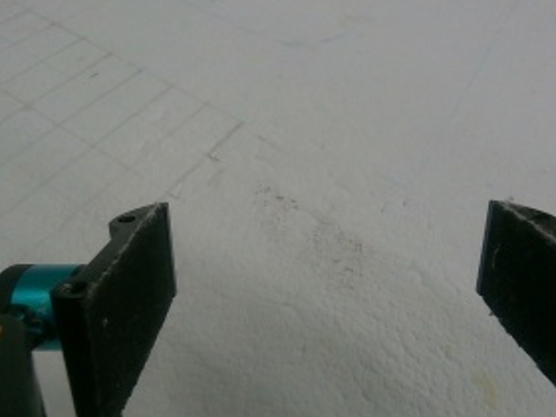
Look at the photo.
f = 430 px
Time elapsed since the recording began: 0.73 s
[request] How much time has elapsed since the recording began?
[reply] 0.73 s
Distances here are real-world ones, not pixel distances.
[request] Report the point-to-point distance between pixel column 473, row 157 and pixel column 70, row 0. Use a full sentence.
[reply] Between pixel column 473, row 157 and pixel column 70, row 0, the distance is 220mm.
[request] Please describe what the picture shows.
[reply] The picture shows an open pair of black gripper fingers over a whitish, textured surface with faint grid lines and dark smudges.
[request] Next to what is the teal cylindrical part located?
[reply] The left black gripper finger
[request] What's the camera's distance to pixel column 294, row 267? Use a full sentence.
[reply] The camera is separated from pixel column 294, row 267 by 149mm.
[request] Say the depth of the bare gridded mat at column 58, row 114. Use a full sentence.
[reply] From where the picture was taken, the bare gridded mat at column 58, row 114 is about 181mm away.
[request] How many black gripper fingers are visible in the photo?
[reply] There are two black gripper fingers visible.
